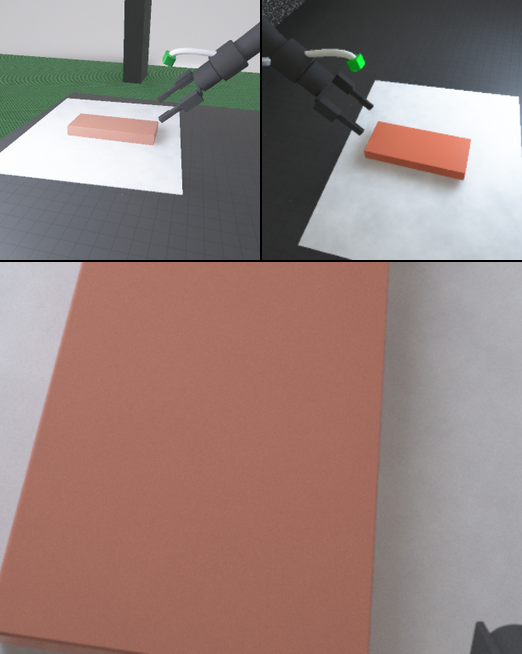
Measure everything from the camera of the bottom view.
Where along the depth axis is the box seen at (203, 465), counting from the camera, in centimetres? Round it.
~19 centimetres
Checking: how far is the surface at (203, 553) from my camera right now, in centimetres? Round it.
~18 centimetres
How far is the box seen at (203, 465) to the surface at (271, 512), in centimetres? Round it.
~2 centimetres
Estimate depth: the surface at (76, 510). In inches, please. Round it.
~7 inches
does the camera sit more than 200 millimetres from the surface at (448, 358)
yes
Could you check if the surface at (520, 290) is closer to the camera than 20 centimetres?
no
